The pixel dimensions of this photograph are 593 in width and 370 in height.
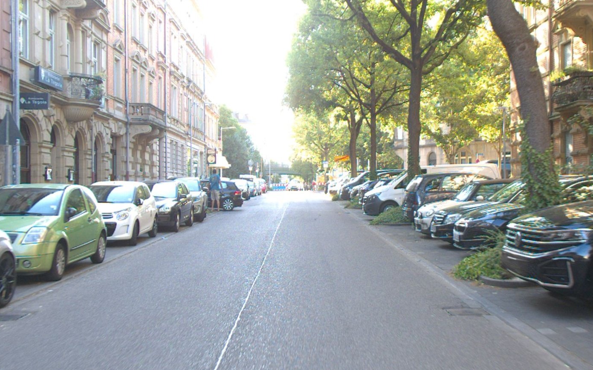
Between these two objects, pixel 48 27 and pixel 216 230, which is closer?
pixel 216 230

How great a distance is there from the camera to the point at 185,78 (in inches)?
2178

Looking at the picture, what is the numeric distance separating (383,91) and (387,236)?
61.2ft

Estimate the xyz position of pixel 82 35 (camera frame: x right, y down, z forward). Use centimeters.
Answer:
(-914, -609, 2979)

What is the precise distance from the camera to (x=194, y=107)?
60.0 metres

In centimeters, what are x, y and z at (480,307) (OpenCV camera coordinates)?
(225, 143, 837)

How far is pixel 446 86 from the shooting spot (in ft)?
114

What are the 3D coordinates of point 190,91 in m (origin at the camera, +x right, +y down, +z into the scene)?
(-8.79, -7.44, 57.58)

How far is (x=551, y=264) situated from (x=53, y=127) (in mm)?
22310

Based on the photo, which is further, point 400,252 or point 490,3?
point 400,252

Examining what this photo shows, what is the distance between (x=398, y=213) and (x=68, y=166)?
13.4 metres

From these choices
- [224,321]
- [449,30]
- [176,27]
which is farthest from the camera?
[176,27]

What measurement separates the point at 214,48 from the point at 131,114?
41089mm

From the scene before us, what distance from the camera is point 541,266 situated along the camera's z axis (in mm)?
7654

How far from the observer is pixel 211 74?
2757 inches

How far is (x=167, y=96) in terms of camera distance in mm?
47220

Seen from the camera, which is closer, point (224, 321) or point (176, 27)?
point (224, 321)

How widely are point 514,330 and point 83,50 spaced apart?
86.5ft

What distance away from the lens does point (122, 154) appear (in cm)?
3605

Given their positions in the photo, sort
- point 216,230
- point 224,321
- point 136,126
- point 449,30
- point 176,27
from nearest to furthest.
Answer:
point 224,321 → point 449,30 → point 216,230 → point 136,126 → point 176,27

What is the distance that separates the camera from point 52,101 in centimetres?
2564

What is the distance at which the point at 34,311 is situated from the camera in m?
8.50

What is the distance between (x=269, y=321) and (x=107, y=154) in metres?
27.0
